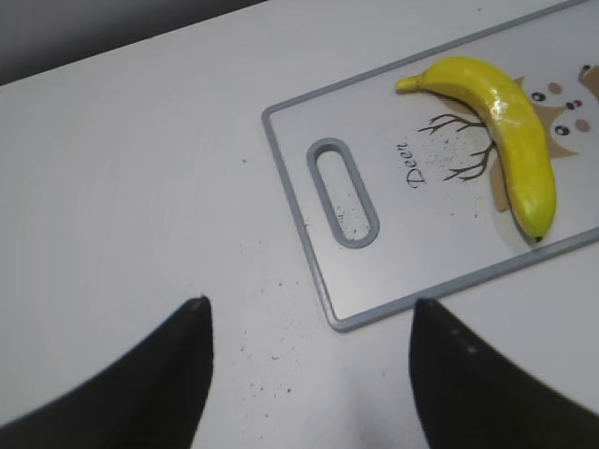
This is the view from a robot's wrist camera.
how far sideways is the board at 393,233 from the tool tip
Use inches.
Probably 2.8 in right.

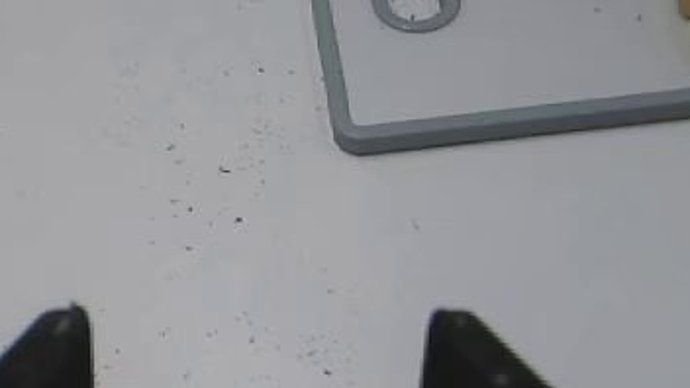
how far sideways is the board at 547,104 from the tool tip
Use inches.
Probably 4.9 in right.

